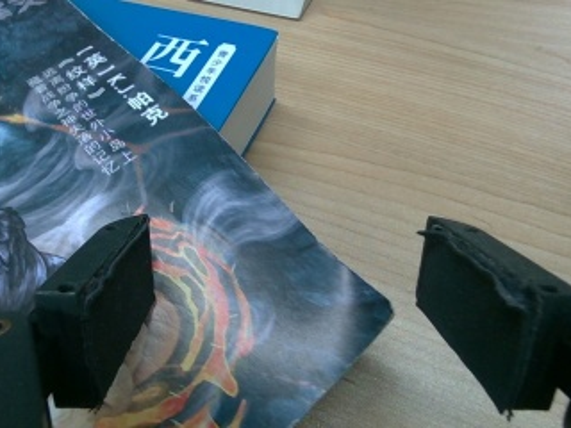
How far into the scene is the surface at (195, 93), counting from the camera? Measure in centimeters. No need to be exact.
15 cm
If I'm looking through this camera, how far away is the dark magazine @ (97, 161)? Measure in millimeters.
102 mm
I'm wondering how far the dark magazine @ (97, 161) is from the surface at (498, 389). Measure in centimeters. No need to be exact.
10 cm
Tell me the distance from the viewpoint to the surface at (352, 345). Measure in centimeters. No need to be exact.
9 cm
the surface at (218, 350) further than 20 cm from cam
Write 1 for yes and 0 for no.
0
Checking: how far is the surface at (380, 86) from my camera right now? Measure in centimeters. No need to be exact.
20 cm
